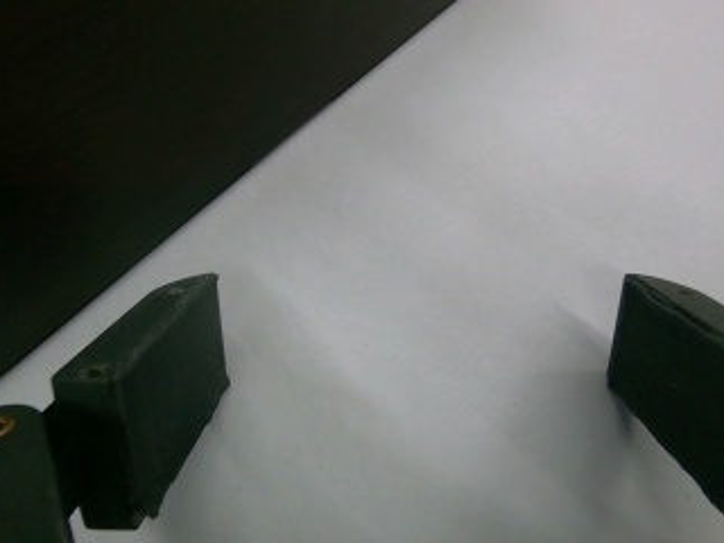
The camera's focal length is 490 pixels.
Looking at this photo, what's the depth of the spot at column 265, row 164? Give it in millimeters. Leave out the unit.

130

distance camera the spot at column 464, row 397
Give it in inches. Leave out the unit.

4.0

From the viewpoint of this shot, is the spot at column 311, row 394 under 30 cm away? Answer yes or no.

yes

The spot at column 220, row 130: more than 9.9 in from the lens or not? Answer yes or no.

no

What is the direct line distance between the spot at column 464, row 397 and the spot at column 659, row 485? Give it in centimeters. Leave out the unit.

3.7

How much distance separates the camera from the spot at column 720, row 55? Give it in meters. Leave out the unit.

0.147

